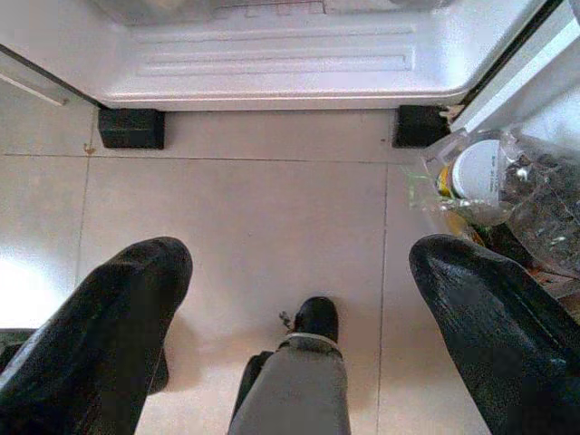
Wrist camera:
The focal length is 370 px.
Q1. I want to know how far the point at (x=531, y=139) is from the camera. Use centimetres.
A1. 35.3cm.

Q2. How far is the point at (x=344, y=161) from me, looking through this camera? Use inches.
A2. 23.7in.

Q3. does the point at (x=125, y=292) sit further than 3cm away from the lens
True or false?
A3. True.

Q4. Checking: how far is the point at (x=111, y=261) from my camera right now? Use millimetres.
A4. 78mm.

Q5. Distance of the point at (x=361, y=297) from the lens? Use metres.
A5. 0.594m.

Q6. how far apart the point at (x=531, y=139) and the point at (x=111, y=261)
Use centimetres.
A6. 39.5cm.

